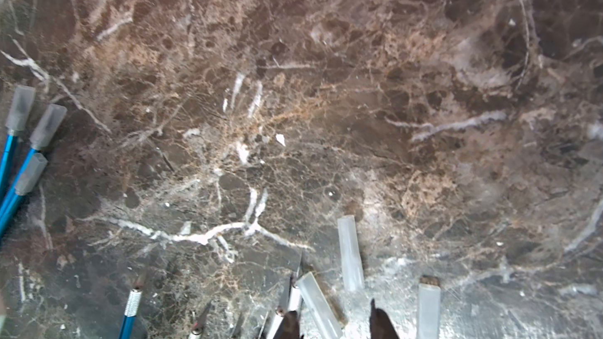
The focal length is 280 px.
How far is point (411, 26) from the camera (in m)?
0.157
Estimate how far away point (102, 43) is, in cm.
23.5
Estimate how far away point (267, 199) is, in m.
0.191
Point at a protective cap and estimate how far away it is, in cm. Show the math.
Pixel: (51, 119)
Endpoints: (34, 148), (59, 105)
Apparent size = √((59 − 34)² + (148 − 105)²) = 50 px
Physical size ≈ 4.6 cm
Depth = focal length × physical size ÷ apparent size = 280 × 4.6 ÷ 50 = 25.8 cm
